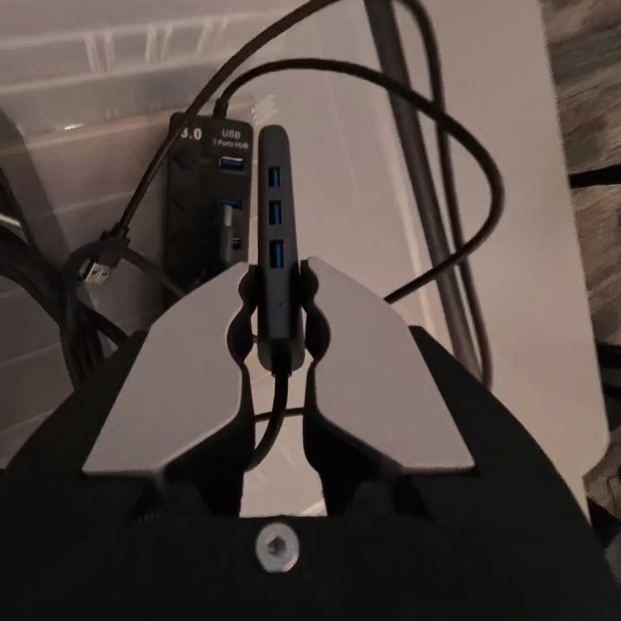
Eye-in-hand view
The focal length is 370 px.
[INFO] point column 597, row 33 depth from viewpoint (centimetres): 143.4
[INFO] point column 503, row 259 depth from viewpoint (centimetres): 34.4
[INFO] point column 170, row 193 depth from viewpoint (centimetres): 19.0
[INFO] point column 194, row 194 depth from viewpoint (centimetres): 19.1
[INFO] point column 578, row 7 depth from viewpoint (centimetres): 136.9
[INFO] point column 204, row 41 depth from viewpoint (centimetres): 15.0
